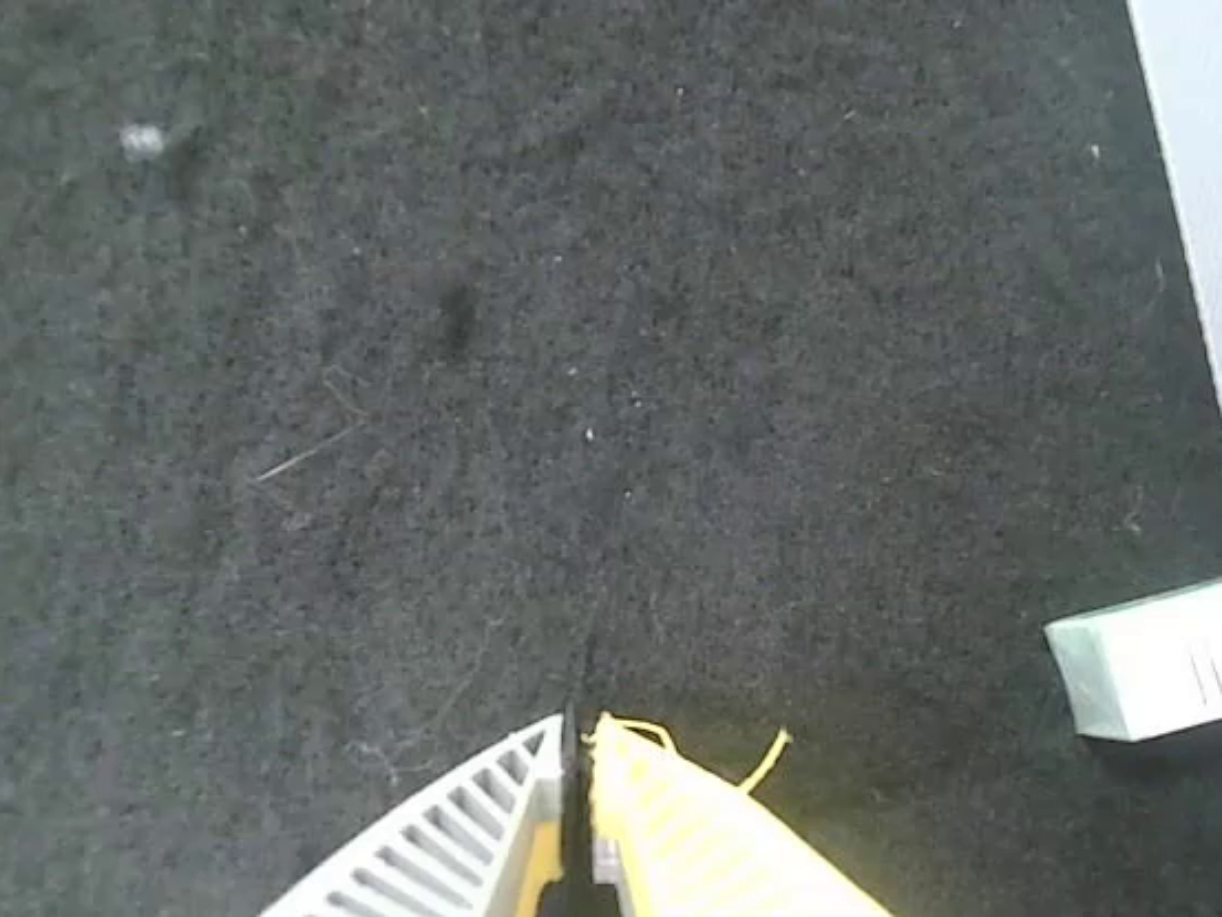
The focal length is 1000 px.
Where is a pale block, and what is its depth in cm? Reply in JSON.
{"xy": [1170, 659], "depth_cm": 14.4}
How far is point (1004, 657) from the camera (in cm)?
15.7
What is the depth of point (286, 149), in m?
0.176
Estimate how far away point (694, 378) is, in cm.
16.4
